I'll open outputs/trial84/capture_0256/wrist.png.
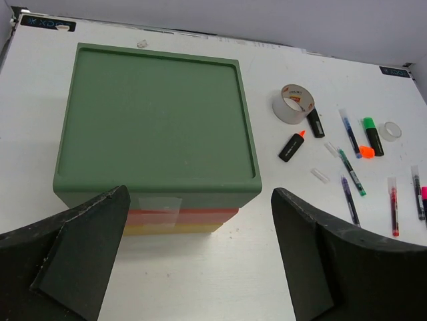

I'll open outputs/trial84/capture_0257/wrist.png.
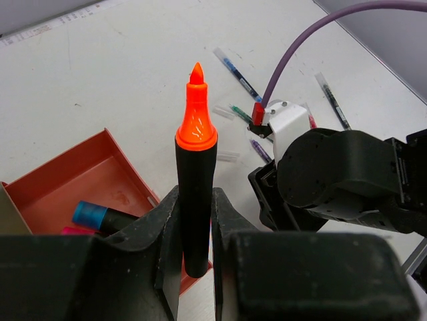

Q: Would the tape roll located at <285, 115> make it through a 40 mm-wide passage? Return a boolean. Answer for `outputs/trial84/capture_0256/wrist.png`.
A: False
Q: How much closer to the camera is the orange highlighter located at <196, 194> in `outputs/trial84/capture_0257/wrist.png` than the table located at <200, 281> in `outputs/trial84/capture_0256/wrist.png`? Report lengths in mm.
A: 310 mm.
